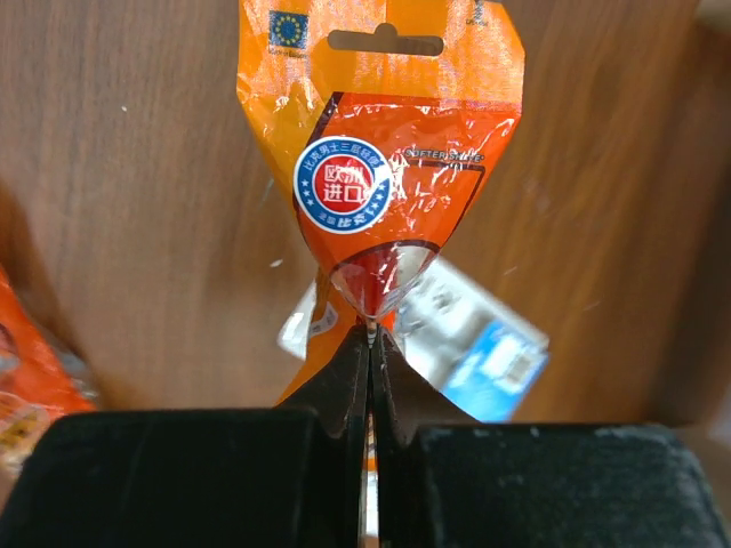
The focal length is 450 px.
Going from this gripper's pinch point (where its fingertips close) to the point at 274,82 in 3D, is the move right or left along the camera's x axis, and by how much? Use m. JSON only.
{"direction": "left", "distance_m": 0.023}

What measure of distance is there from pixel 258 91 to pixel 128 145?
152 millimetres

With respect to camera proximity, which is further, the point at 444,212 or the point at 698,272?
the point at 698,272

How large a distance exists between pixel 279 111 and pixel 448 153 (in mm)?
43

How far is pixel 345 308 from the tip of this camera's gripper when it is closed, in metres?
0.01

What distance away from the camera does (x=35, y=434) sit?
0.723ft

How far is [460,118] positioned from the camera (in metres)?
0.11

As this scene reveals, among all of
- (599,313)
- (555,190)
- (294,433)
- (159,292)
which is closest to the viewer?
(294,433)

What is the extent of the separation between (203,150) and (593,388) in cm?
37.8

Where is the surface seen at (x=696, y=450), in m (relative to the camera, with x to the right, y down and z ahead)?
(0.315, 0.166, 0.434)

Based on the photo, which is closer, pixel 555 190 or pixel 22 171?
pixel 22 171

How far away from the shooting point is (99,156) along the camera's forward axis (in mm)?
223

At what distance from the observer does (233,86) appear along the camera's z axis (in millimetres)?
237

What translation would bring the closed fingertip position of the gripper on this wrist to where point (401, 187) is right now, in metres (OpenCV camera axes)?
(0.008, -0.041, -0.036)

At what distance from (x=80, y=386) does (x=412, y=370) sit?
21.9 centimetres

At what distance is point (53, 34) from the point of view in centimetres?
20.3

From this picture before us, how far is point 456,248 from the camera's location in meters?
0.31

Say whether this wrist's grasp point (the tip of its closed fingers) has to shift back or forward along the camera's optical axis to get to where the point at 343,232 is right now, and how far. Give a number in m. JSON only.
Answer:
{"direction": "back", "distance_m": 0.035}

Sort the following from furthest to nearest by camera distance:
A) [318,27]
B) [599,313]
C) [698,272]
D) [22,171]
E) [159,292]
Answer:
[698,272] → [599,313] → [159,292] → [22,171] → [318,27]

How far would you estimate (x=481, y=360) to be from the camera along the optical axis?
12.64 inches

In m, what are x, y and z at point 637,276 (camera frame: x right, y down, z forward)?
(0.232, -0.004, 0.392)

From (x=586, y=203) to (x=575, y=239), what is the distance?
0.093ft

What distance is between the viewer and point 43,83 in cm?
20.7

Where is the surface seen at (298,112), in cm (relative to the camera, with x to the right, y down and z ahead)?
(-1.9, -4.2, 11.1)

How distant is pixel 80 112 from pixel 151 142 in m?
0.03

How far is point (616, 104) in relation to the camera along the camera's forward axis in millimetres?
333

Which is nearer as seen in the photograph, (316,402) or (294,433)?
(294,433)
